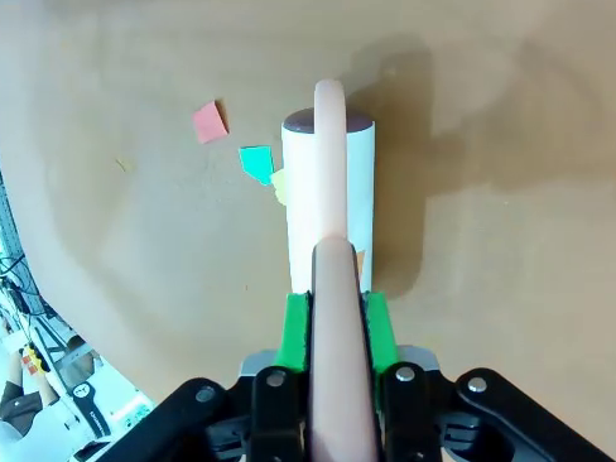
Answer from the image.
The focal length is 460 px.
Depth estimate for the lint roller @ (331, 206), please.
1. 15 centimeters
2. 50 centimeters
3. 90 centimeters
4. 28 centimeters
1

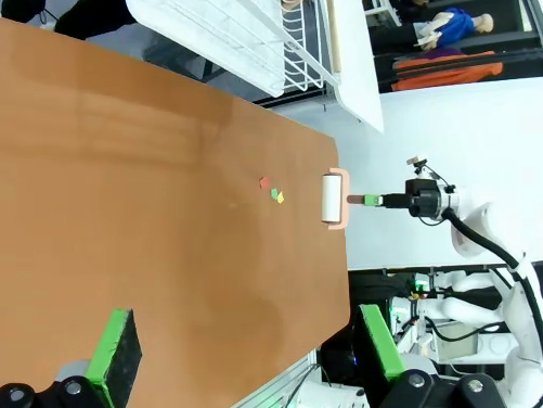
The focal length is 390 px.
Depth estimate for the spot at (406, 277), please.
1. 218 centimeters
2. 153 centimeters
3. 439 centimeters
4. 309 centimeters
1

